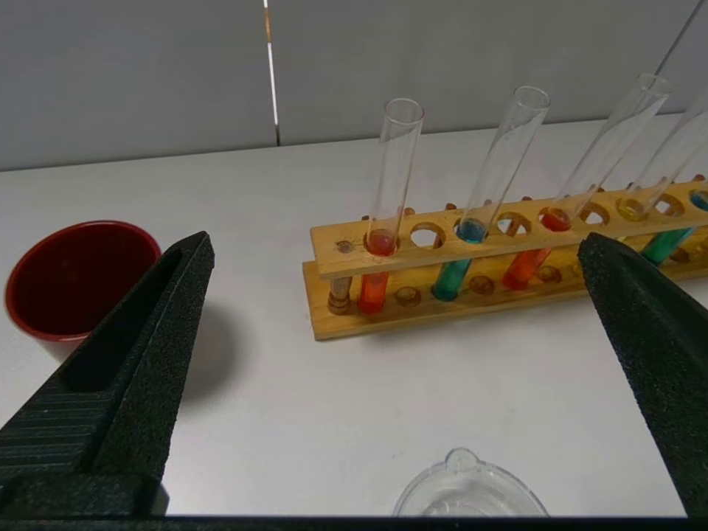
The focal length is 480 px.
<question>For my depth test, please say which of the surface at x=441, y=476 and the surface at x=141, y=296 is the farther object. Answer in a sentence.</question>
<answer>Between the surface at x=441, y=476 and the surface at x=141, y=296, the object deeper in the scene is the surface at x=441, y=476.</answer>
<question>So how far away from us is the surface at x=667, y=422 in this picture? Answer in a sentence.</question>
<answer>The depth of the surface at x=667, y=422 is 0.087 metres.</answer>
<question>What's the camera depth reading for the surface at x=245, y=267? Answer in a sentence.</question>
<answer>The surface at x=245, y=267 sits 0.388 metres from the camera.</answer>
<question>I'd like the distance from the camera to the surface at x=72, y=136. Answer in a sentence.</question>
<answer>The distance between the lens and the surface at x=72, y=136 is 0.426 metres.</answer>
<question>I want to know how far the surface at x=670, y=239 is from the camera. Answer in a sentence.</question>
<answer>The estimated depth of the surface at x=670, y=239 from the camera is 0.354 metres.</answer>
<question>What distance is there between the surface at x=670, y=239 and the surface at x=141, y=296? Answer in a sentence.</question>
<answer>Measured in 3D, the distance from the surface at x=670, y=239 to the surface at x=141, y=296 is 0.382 metres.</answer>
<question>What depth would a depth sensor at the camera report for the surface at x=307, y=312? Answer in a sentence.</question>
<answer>The depth of the surface at x=307, y=312 is 0.367 metres.</answer>
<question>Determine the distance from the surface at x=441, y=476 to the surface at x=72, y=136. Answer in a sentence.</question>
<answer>The real-world distance between the surface at x=441, y=476 and the surface at x=72, y=136 is approximately 0.416 metres.</answer>
